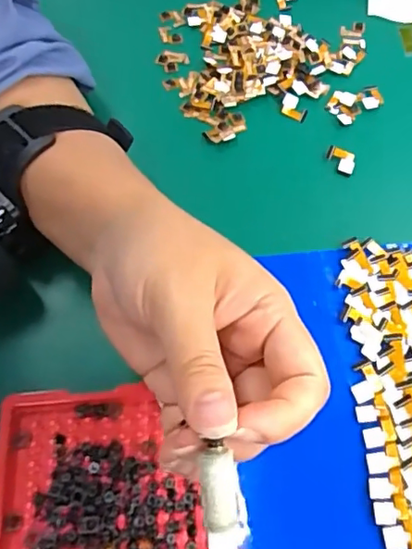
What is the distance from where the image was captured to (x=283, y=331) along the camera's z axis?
21.0cm

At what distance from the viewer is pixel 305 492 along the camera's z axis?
0.883ft

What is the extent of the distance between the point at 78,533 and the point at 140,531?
0.084ft

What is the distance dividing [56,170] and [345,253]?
16.0cm

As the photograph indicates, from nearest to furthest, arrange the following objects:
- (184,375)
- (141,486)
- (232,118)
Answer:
(184,375)
(141,486)
(232,118)

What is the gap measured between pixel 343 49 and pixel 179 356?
271 millimetres

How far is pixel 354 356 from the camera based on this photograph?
28.8 cm

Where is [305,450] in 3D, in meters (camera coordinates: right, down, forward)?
(0.047, 0.079, 0.275)

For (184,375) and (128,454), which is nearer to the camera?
(184,375)

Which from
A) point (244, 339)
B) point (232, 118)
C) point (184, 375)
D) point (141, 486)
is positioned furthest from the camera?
point (232, 118)

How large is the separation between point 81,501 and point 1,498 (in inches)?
1.33

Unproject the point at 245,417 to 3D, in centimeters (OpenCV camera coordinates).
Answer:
(1.3, 4.4, 18.6)

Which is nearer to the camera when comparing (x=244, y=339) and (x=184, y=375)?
(x=184, y=375)

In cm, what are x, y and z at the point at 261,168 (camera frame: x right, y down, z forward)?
(3.6, -6.8, 34.7)

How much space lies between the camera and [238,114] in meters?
0.341

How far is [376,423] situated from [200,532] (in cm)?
9.2

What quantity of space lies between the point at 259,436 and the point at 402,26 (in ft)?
1.058

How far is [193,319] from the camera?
20.0cm

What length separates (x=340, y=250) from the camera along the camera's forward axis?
0.308 metres

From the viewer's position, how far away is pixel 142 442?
273 millimetres

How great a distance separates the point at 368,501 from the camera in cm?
26.4

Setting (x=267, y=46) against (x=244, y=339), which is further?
(x=267, y=46)

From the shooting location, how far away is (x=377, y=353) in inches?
11.30
